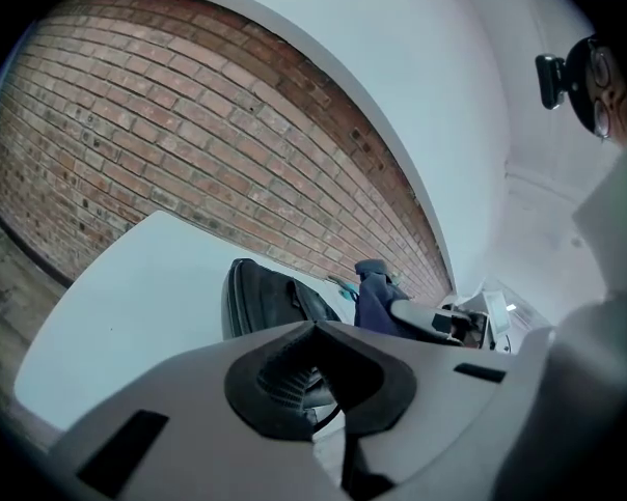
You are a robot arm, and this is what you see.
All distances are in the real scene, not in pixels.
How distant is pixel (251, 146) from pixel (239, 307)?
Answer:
48.7 cm
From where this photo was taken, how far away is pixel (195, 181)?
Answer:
41.8 cm
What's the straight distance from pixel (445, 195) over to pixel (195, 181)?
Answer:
115.5 cm
